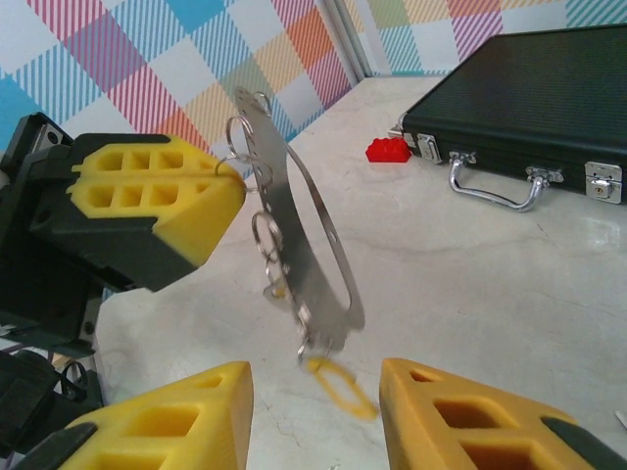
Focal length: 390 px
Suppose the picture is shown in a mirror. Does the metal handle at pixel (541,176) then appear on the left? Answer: Yes
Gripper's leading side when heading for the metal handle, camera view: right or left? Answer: Right
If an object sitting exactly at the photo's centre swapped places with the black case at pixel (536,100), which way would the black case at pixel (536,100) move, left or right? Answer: Left
